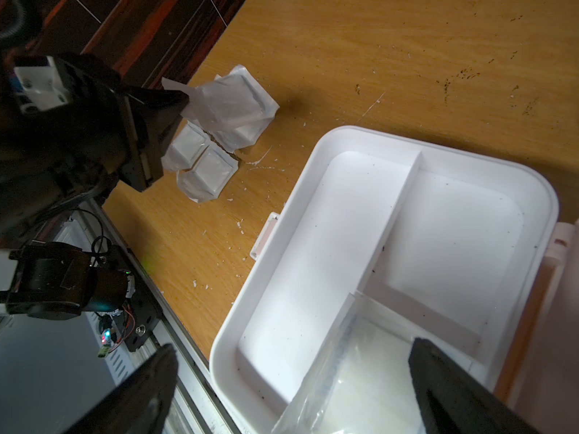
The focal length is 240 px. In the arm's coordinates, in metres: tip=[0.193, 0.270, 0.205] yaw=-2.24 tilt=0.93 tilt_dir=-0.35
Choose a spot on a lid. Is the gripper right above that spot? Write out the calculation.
Lid: at (573, 393)
Going straight down, the gripper lands at: (334, 344)
Offset right in the image ≈ 0.118 m
Offset up in the image ≈ -0.020 m
Image right, in the arm's axes = (cos(yaw), sin(yaw)) = (cos(-2.24), sin(-2.24)) = (-0.620, -0.784)
Image up, in the arm's axes = (-sin(yaw), cos(yaw)) = (0.784, -0.620)
Move = offset right × image right + offset up × image up = 0.118 × (-0.620, -0.784) + (-0.020) × (0.784, -0.620) = (-0.089, -0.080) m
New position = tip + move = (0.193, 0.270) + (-0.089, -0.080) = (0.104, 0.190) m
Length of the move = √((-0.089)² + (-0.080)²) = 0.120 m
Lined up (within 0.02 m)? 0.120 ≥ 0.02, so no
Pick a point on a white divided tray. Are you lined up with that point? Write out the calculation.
White divided tray: at (415, 222)
Going straight down, the gripper lands at: (334, 344)
Offset right in the image ≈ 0.061 m
Offset up in the image ≈ 0.076 m
Image right, in the arm's axes = (cos(yaw), sin(yaw)) = (cos(-2.24), sin(-2.24)) = (-0.620, -0.784)
Image up, in the arm's axes = (-sin(yaw), cos(yaw)) = (0.784, -0.620)
Move = offset right × image right + offset up × image up = 0.061 × (-0.620, -0.784) + 0.076 × (0.784, -0.620) = (0.022, -0.095) m
New position = tip + move = (0.193, 0.270) + (0.022, -0.095) = (0.215, 0.175) m
Length of the move = √(0.022² + (-0.095)²) = 0.098 m
Lined up (within 0.02 m)? 0.098 ≥ 0.02, so no
